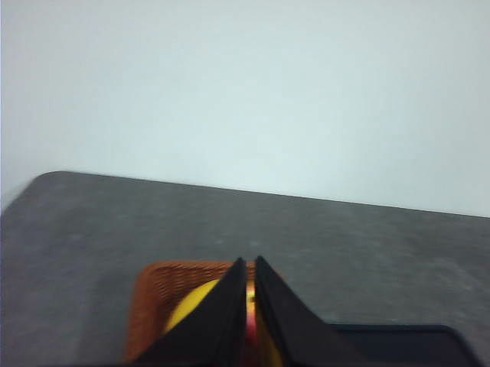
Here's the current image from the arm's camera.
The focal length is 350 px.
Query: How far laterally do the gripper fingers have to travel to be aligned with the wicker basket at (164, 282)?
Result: 0.115 meters to the left, approximately.
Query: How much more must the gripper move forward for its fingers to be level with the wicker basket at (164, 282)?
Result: 0.278 meters from the fingertips.
